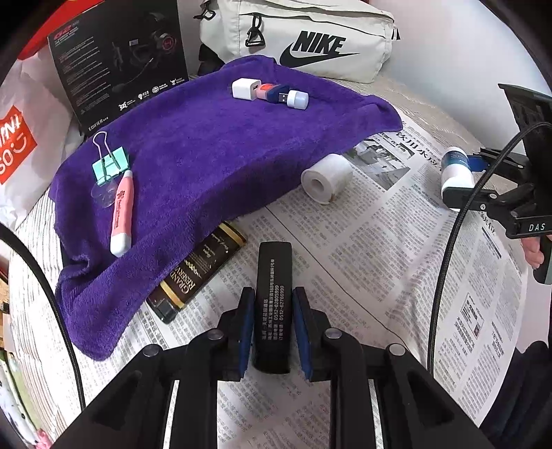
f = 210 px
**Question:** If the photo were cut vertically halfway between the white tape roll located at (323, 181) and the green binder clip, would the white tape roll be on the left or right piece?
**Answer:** Right

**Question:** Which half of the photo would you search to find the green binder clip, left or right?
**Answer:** Left

